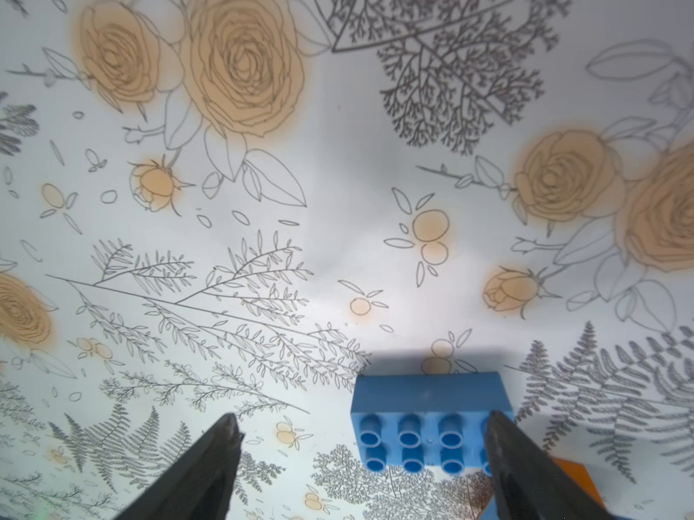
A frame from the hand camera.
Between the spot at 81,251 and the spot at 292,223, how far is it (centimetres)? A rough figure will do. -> 10 cm
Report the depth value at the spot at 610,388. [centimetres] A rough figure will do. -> 12 cm
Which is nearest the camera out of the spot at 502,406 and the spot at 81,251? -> the spot at 502,406
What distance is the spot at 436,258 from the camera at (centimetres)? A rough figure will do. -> 11 cm
